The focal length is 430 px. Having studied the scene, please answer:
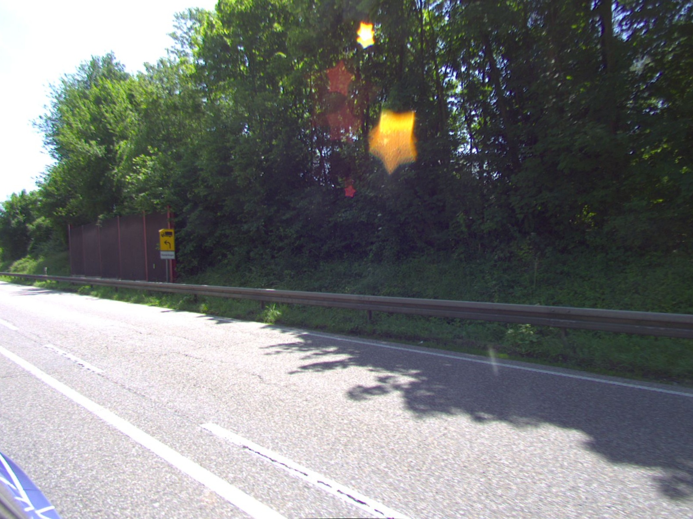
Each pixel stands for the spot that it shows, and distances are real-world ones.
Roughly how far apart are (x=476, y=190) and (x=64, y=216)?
38.6 metres

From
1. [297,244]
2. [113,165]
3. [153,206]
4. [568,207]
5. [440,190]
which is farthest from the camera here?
[113,165]

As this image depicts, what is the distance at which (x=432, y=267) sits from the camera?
12525 millimetres

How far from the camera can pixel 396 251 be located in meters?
13.4

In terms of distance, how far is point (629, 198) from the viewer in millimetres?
9795

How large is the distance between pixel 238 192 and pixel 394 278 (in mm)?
10268

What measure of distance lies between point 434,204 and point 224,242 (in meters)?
11.9

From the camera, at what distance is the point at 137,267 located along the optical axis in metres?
23.3

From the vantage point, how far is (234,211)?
21.3 m

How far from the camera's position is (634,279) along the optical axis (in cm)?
851

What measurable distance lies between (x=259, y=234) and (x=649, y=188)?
1386 cm

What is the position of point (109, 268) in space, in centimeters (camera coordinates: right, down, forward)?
(-1456, 55, 2674)

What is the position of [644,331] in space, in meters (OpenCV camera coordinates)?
(4.00, 0.93, 5.74)

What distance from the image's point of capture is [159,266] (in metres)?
21.3

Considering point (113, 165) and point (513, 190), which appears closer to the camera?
point (513, 190)

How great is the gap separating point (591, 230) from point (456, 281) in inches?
165

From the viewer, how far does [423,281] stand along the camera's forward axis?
12074 mm

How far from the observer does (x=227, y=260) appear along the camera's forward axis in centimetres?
2097

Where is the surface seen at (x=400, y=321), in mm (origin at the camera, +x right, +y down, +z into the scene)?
(1264, 1415, 10031)

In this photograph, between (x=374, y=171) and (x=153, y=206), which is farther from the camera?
(x=153, y=206)

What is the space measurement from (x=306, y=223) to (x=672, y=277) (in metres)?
11.5

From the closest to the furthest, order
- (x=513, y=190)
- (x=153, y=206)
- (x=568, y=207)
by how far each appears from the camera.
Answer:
(x=568, y=207), (x=513, y=190), (x=153, y=206)

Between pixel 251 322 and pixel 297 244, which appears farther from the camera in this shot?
pixel 297 244
